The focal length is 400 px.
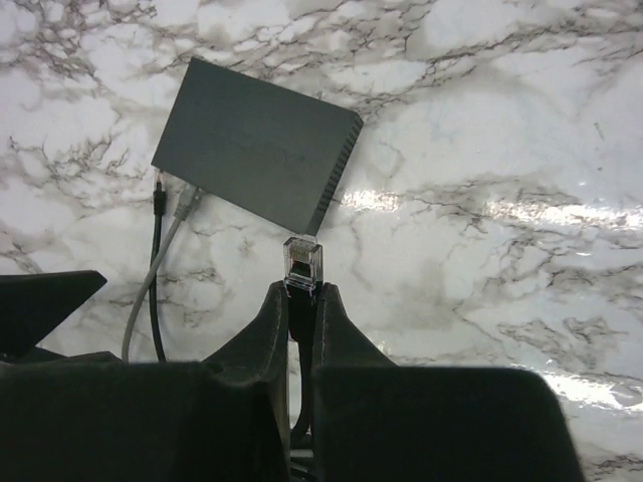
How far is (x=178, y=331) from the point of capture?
14.08 inches

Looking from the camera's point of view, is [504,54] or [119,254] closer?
[504,54]

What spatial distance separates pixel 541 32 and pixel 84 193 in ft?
1.394

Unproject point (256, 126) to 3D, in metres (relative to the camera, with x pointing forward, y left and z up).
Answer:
(0.309, 0.053, 0.092)

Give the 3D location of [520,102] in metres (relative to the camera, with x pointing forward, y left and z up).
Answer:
(0.273, -0.137, 0.098)

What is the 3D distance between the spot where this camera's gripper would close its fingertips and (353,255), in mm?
162

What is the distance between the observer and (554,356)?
26.2 cm

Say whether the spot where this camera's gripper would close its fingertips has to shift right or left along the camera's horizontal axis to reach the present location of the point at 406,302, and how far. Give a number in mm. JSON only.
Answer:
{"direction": "right", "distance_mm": 67}

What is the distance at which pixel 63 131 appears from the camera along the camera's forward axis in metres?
0.410

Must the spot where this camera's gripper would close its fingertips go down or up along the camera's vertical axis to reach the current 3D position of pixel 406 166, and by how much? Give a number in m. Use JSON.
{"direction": "up", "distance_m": 0.078}

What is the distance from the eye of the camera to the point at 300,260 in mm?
130

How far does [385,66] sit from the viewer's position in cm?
30.4

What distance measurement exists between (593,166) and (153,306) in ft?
1.210

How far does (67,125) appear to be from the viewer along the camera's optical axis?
0.408 meters

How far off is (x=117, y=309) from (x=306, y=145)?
0.249 metres

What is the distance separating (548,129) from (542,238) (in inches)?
2.96

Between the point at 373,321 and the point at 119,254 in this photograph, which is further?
the point at 119,254

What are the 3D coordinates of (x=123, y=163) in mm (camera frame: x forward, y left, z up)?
(383, 197, 78)

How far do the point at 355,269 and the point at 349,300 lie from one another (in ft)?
0.081

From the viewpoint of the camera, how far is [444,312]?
285mm

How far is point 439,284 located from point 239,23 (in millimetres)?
281

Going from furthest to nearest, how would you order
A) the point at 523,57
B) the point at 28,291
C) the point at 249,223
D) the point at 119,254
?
the point at 119,254
the point at 249,223
the point at 523,57
the point at 28,291

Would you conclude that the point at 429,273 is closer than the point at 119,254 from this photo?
Yes

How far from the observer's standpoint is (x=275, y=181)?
0.303m

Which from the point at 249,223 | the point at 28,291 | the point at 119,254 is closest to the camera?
the point at 28,291

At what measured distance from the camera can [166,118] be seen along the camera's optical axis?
0.368 meters

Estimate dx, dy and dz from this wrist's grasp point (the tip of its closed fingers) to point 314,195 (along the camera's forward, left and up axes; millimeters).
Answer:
(143, 1, 55)
